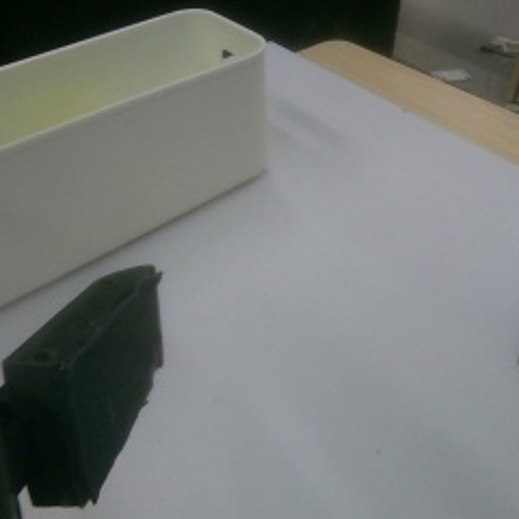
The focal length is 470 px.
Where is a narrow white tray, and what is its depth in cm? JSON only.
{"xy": [20, 167], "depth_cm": 23.4}
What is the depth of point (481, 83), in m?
1.827
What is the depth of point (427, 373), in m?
0.241
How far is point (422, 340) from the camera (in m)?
0.254
